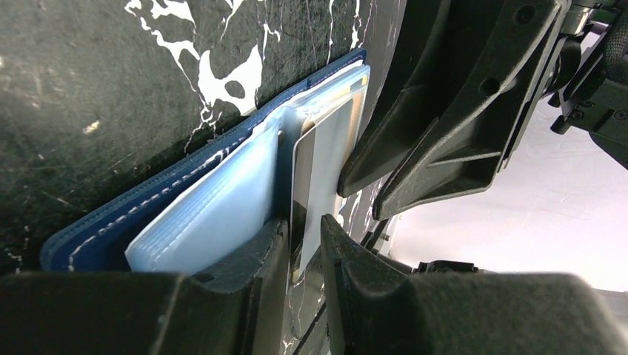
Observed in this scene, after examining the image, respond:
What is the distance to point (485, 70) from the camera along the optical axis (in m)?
0.148

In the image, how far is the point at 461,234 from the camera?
675 millimetres

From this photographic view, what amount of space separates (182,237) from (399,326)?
0.053m

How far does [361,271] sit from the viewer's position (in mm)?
80

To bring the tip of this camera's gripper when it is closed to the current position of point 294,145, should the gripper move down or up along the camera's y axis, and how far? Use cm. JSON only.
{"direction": "up", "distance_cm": 3.1}

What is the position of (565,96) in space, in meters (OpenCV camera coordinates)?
(0.177, -0.058, 0.217)

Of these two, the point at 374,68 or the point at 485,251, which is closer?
the point at 374,68

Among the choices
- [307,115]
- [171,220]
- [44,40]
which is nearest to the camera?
[44,40]

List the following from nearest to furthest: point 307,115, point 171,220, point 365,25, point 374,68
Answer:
point 171,220, point 307,115, point 365,25, point 374,68

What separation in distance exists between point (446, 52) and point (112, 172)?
0.175 metres

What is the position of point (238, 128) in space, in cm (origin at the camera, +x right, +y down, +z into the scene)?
(-2.1, -1.6, 9.7)

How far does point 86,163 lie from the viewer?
0.208 ft

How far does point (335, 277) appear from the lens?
0.085 metres

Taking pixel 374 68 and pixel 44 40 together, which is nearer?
pixel 44 40

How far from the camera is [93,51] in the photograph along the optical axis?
5.8cm

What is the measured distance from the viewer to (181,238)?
74 millimetres

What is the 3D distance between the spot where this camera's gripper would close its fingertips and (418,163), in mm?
61

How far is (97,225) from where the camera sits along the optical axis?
0.212ft

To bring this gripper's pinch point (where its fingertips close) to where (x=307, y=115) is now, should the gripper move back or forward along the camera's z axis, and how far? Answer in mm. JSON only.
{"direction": "back", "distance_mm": 30}

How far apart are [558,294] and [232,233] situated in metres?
0.083

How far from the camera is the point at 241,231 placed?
10.6 centimetres

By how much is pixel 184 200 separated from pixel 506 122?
0.166 m

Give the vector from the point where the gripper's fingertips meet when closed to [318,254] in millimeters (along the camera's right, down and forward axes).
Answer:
(10, 37, 88)

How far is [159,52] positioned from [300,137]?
0.192 feet

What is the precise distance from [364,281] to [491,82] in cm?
12.8

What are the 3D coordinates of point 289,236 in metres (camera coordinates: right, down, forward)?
(-0.008, 0.025, 0.142)

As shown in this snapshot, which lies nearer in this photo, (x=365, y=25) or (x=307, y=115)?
(x=307, y=115)
